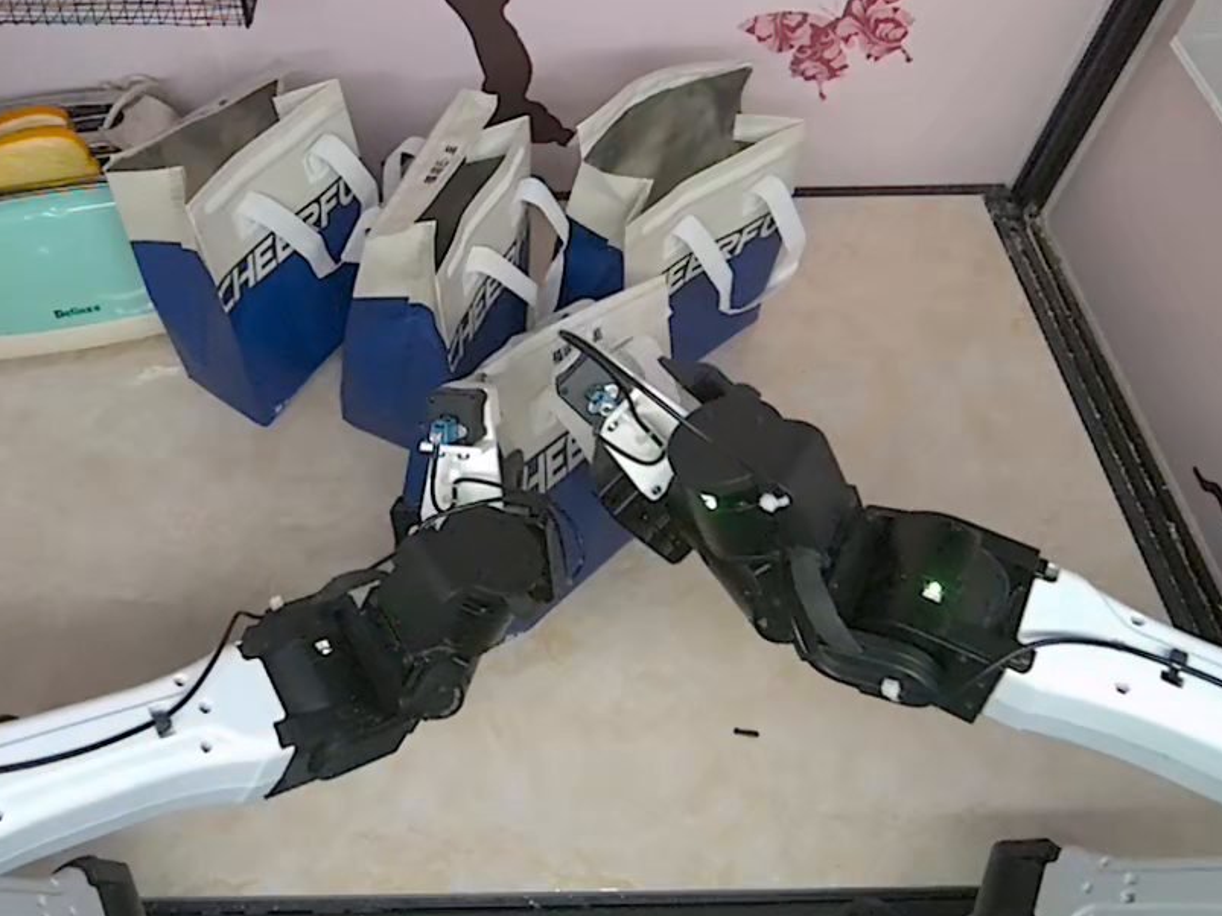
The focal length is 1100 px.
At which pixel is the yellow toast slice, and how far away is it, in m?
(23, 160), 0.997 m
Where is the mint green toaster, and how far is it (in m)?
(3, 271), 0.997 m
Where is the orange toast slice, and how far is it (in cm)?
(3, 120), 102.6 cm
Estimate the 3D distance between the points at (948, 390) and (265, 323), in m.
0.659
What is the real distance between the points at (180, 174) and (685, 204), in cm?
41.0
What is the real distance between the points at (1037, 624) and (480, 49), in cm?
80.7
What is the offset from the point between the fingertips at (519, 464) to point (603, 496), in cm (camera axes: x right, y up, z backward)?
4.2, 0.0, 12.5
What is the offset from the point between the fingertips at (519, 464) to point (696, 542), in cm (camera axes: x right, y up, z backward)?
8.4, -1.5, 17.9
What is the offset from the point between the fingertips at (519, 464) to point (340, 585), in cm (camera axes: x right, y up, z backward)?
-10.8, -4.1, 16.6
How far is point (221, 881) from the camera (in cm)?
79.8
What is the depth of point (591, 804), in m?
0.832
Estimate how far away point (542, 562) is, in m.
0.571
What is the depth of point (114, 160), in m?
0.871
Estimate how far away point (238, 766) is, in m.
0.513
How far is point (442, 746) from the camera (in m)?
0.865
